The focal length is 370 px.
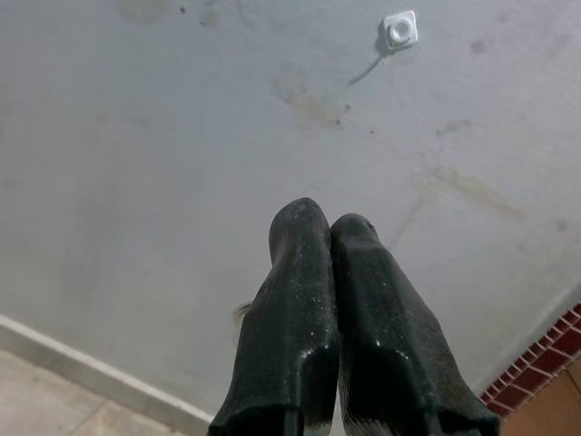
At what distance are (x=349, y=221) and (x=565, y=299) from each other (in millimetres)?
717

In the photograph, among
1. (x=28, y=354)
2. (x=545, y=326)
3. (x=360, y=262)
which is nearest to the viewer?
(x=360, y=262)

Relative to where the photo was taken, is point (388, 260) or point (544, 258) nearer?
point (388, 260)

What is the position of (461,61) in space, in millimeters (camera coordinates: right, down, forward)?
(239, -216, 517)

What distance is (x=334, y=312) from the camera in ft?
0.205

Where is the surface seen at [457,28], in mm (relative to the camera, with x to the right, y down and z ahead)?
(226, -254, 502)

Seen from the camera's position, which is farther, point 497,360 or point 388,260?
point 497,360

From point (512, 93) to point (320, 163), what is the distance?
293 mm

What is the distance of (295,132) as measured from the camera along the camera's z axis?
23.27 inches

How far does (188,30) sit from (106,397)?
2.808ft

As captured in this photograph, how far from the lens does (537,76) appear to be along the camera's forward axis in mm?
512

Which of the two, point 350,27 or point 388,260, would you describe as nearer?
point 388,260

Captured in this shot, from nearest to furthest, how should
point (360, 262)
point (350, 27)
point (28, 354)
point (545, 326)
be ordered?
point (360, 262) → point (350, 27) → point (545, 326) → point (28, 354)

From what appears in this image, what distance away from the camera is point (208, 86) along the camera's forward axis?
1.911 ft

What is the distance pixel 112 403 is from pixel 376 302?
1053 millimetres

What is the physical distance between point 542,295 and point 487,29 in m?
0.447

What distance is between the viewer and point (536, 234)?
23.55 inches

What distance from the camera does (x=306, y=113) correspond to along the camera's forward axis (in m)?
0.577

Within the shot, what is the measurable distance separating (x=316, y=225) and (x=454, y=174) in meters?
0.558

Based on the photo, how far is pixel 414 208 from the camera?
24.03 inches

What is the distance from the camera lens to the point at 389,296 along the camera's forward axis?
0.063 meters

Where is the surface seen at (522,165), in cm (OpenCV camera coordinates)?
(35.2, -7.4, 56.1)

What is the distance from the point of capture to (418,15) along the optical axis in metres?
0.500
